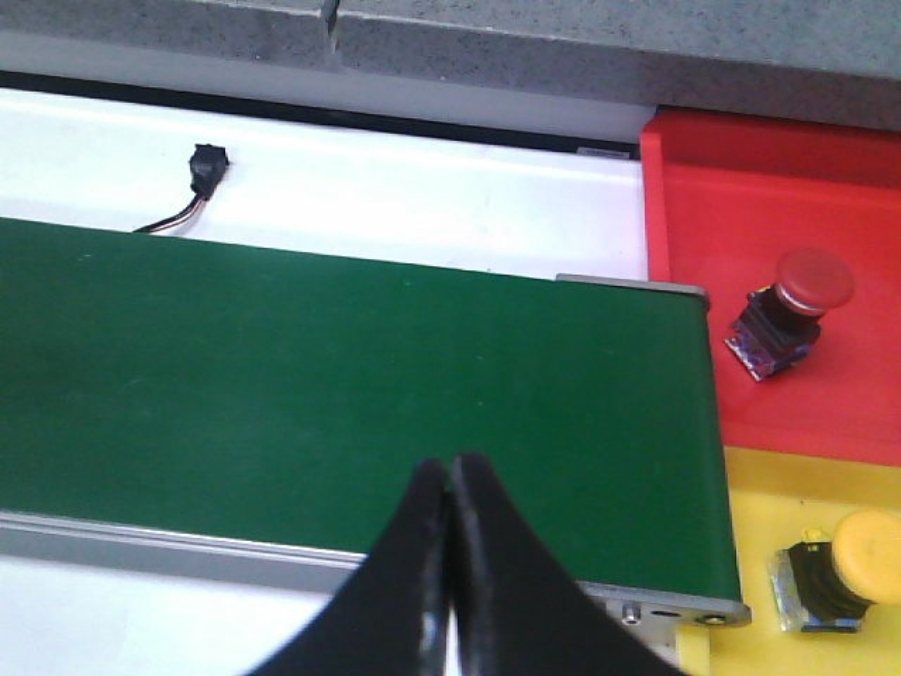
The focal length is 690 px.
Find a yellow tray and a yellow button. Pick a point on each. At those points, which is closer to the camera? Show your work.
Yellow tray: at (783, 493), depth ≈ 35.3 cm
Yellow button: at (867, 535), depth ≈ 27.7 cm
Depths: 27.7 < 35.3
Closer to the camera: yellow button
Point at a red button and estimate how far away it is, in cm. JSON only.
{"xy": [814, 278], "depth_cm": 34.1}
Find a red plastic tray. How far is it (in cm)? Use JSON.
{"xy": [742, 190], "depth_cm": 47.9}
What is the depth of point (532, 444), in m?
0.297
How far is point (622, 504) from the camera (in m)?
0.283
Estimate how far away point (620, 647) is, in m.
0.064
